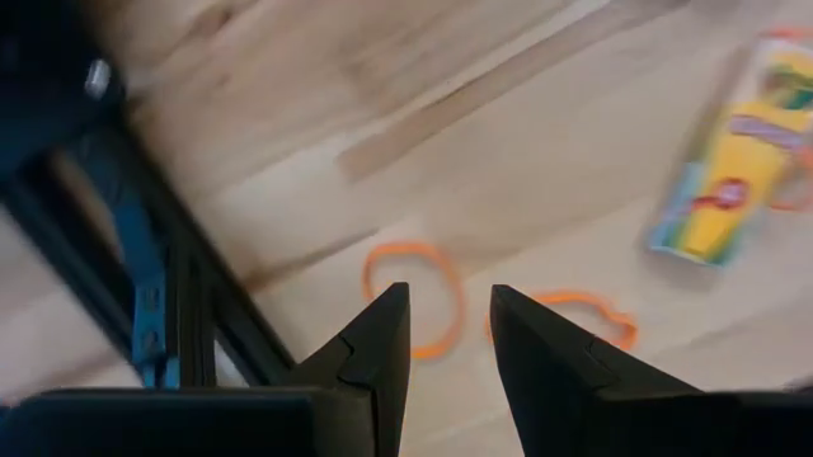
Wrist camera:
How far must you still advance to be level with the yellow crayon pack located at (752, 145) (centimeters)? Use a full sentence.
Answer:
In the gripper's forward direction, the gap from the tips to the yellow crayon pack located at (752, 145) measures 8.3 centimeters.
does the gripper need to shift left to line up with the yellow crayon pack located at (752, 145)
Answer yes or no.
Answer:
no
